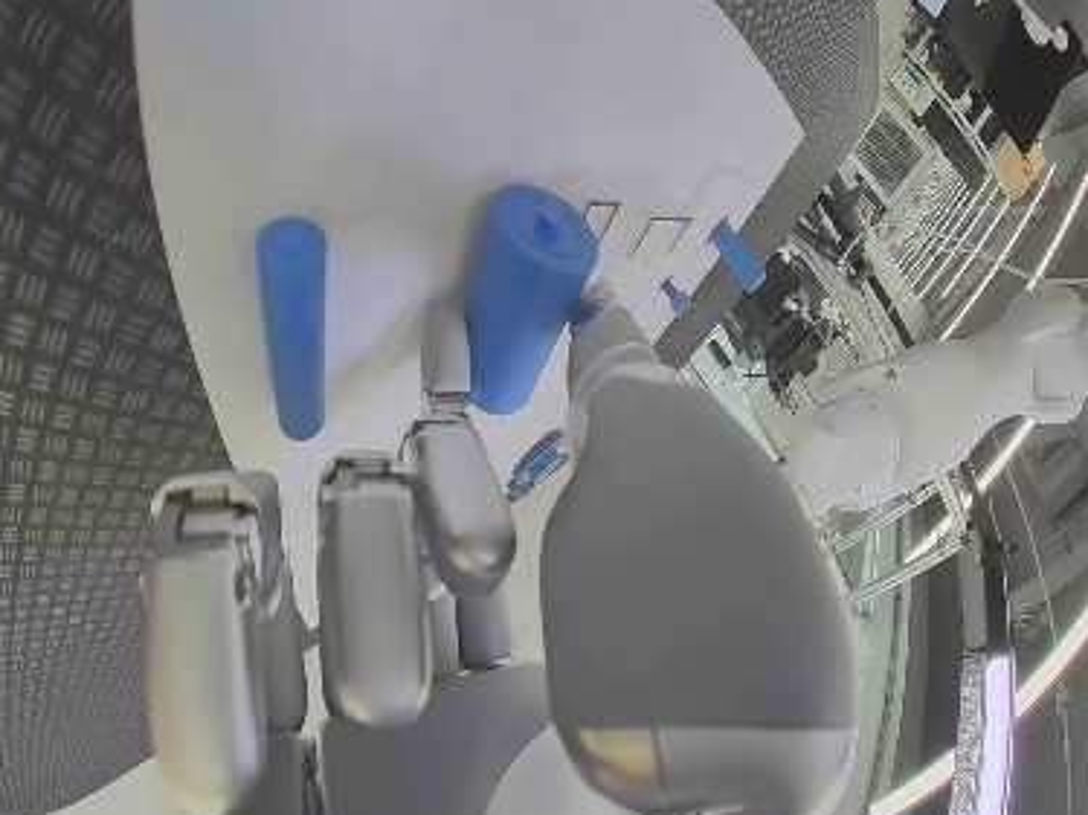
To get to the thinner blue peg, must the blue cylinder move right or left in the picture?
Left.
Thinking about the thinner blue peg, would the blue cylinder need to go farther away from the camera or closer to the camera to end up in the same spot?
Closer.
